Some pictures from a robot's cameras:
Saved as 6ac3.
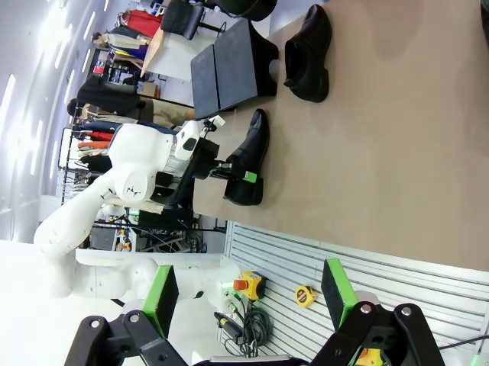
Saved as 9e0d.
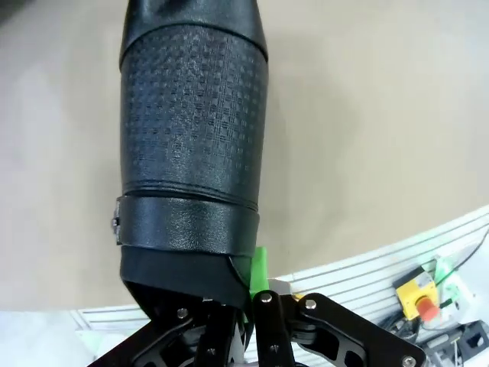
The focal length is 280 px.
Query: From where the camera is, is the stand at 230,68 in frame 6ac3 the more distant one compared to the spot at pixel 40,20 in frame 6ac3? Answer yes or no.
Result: no
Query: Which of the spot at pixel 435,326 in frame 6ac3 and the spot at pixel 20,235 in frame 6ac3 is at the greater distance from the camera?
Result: the spot at pixel 20,235 in frame 6ac3
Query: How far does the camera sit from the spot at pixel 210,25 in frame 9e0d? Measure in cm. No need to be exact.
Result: 10 cm
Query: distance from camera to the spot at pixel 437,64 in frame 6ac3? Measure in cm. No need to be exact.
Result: 35 cm
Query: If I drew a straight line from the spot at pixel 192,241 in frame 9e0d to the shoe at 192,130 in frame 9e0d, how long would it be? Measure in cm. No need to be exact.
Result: 4 cm
